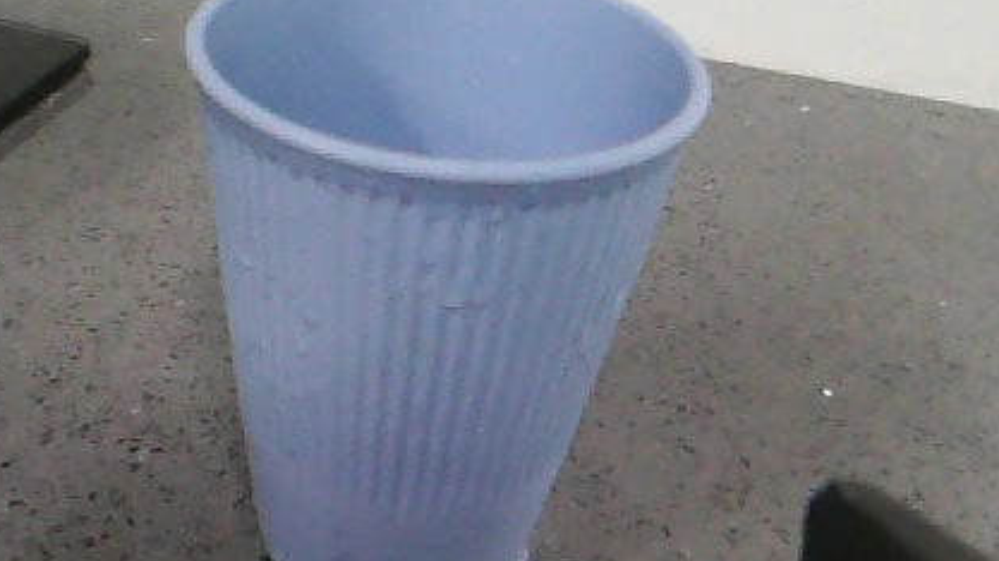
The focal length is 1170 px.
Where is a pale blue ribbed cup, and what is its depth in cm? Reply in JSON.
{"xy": [446, 135], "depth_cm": 22.3}
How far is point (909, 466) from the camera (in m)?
0.27
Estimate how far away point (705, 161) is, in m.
0.39
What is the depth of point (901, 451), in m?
0.28
